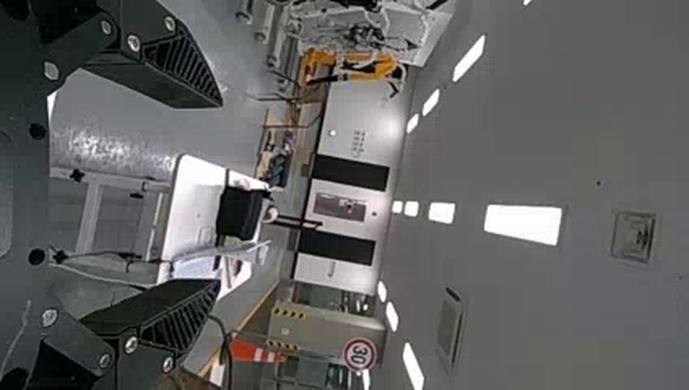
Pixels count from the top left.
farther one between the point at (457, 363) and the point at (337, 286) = point at (337, 286)
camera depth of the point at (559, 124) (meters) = 2.67
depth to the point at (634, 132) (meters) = 1.91
